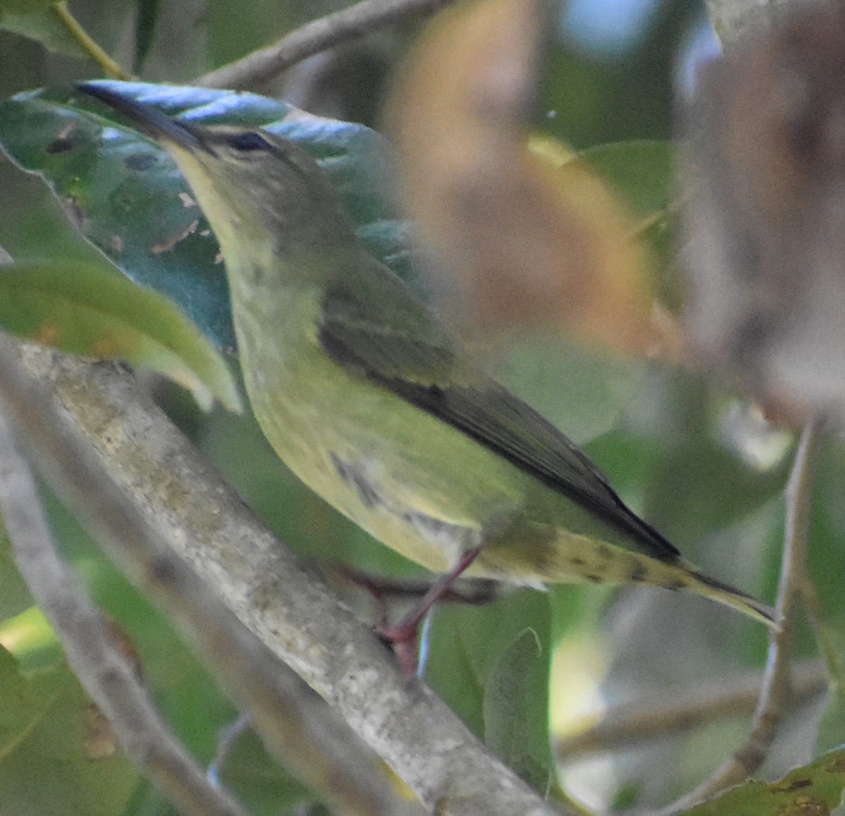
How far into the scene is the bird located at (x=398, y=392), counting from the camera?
28.3 cm from the camera.
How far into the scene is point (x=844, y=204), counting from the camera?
19.9 cm from the camera.
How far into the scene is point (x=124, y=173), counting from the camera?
26.6 cm from the camera.
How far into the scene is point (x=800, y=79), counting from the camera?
19.8 cm from the camera.
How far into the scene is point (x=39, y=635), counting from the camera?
29.3 cm from the camera.
